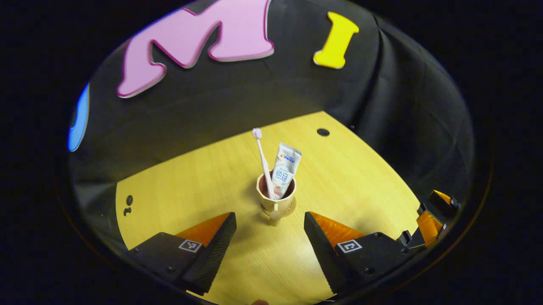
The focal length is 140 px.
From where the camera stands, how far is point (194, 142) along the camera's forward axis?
1.290 ft

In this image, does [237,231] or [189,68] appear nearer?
[189,68]

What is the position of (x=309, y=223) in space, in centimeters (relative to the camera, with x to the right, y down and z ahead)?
(3.9, 7.9, 11.8)

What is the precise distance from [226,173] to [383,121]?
80.4cm

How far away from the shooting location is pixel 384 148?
587 mm

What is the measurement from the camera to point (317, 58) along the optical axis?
297 millimetres

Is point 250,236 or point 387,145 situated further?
point 387,145

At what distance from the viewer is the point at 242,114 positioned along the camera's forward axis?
39.5 cm

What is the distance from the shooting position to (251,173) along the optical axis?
0.391 m

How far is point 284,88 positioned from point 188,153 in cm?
42.1

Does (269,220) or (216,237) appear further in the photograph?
(269,220)

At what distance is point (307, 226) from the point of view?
0.401 ft

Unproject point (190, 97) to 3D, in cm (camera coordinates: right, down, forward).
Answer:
(-19.0, -15.4, 25.1)

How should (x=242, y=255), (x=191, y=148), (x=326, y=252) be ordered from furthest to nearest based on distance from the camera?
(x=191, y=148), (x=242, y=255), (x=326, y=252)

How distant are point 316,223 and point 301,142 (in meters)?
0.394

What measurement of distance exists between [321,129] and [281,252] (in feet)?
1.709

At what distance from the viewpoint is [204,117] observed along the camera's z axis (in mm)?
327

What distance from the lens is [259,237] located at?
26.4 cm

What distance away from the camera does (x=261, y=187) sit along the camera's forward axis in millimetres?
274

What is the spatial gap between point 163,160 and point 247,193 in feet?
1.101

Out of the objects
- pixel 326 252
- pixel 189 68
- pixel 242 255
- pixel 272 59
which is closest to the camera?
pixel 326 252

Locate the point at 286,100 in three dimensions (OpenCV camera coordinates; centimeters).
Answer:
(5.4, -21.6, 43.1)

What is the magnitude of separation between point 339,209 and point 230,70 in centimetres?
48.1
